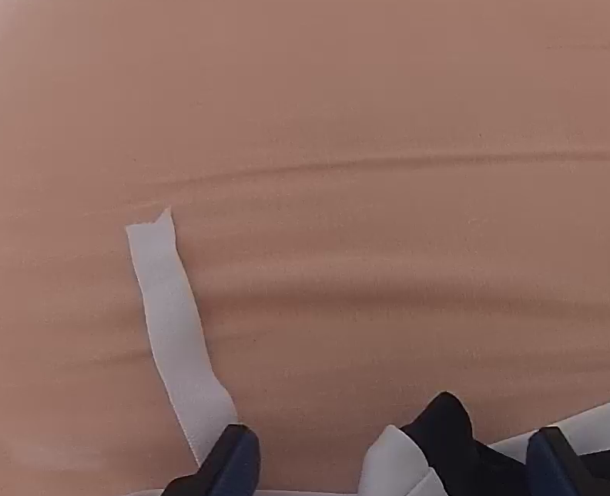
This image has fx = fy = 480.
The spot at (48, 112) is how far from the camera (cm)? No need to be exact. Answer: 20 cm.
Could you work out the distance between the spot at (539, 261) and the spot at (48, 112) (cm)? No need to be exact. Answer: 23 cm.
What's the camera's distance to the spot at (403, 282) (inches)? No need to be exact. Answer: 6 in.
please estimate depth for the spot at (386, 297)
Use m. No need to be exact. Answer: 0.16 m.
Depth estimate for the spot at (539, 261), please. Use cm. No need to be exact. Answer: 15 cm.
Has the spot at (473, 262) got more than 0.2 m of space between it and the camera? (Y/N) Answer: N.
